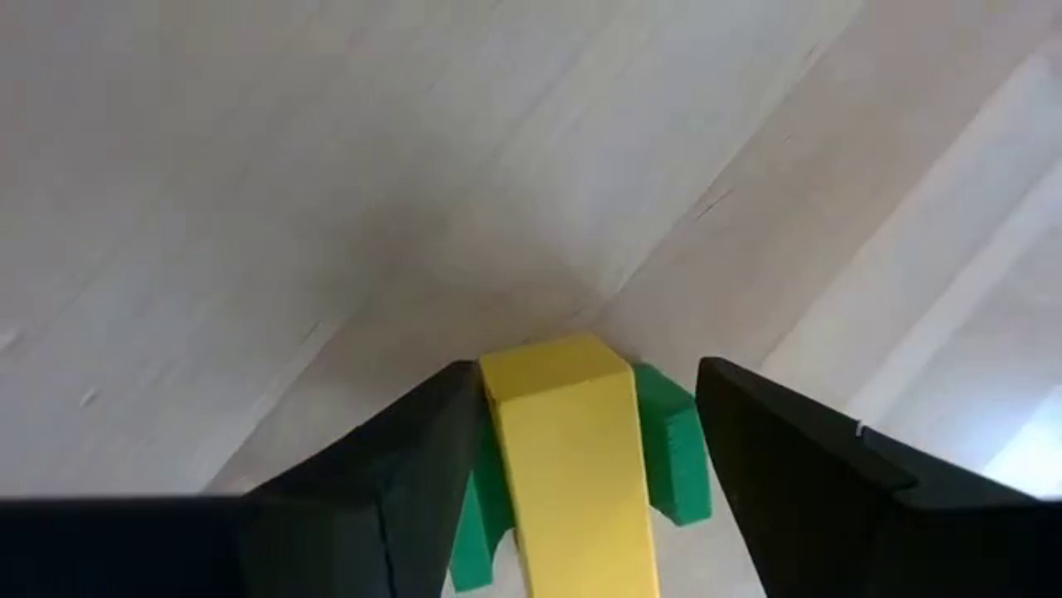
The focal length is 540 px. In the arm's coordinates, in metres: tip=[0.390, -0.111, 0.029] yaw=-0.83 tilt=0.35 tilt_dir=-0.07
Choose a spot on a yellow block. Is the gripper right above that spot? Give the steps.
Yellow block: at (565, 457)
Spot straight below the gripper: (577, 391)
Offset right in the image ≈ -0.002 m
Offset up in the image ≈ -0.014 m
Image right, in the arm's axes = (cos(yaw), sin(yaw)) = (cos(-0.83), sin(-0.83)) = (0.675, -0.738)
Image up, in the arm's axes = (-sin(yaw), cos(yaw)) = (0.738, 0.675)
Move = offset right × image right + offset up × image up = -0.002 × (0.675, -0.738) + (-0.014) × (0.738, 0.675) = (-0.012, -0.008) m
New position = tip + move = (0.390, -0.111) + (-0.012, -0.008) = (0.378, -0.119) m
Length of the move = √((-0.012)² + (-0.008)²) = 0.014 m
Lined up (within 0.02 m)? 0.014 < 0.02, so yes
